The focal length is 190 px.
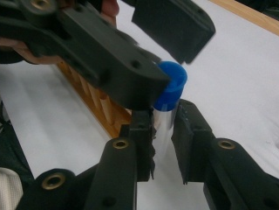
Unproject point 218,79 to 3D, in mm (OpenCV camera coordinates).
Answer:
(133, -42, 316)

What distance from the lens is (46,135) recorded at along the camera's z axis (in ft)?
0.842

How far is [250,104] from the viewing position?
0.937 feet

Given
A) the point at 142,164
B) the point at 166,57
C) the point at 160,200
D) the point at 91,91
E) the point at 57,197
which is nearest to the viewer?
the point at 57,197

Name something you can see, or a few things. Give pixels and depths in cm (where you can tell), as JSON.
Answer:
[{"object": "wooden rack", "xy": [103, 105], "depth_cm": 21.7}, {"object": "cap", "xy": [170, 85]}]

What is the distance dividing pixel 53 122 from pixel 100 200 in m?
0.247

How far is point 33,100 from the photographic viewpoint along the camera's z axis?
0.956 feet

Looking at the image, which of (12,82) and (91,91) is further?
(12,82)

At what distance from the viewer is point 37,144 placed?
250 millimetres

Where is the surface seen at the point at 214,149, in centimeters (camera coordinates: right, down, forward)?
(2.7, 1.6, 6.6)

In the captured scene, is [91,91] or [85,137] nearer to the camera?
[91,91]

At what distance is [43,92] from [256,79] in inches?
13.85

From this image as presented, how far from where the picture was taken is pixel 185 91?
0.302 meters

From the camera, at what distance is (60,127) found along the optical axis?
0.264 m

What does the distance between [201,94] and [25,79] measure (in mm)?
290

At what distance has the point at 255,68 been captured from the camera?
332 millimetres

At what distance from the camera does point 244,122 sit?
0.267m

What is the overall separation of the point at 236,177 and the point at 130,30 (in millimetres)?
391
